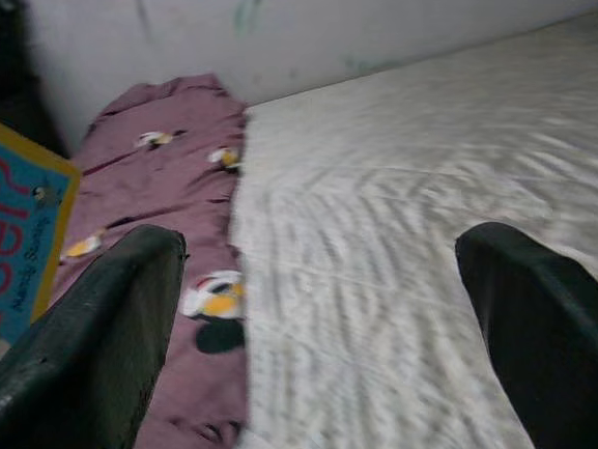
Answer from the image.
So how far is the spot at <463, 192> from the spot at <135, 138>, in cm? 84.6 cm
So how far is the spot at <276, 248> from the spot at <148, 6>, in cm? 98.7 cm
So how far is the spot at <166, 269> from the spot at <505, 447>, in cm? 30.5 cm
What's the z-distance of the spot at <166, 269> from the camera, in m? 0.088 m
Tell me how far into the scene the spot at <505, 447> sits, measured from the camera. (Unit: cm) 29.6 cm
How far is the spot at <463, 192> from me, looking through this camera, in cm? 59.0 cm
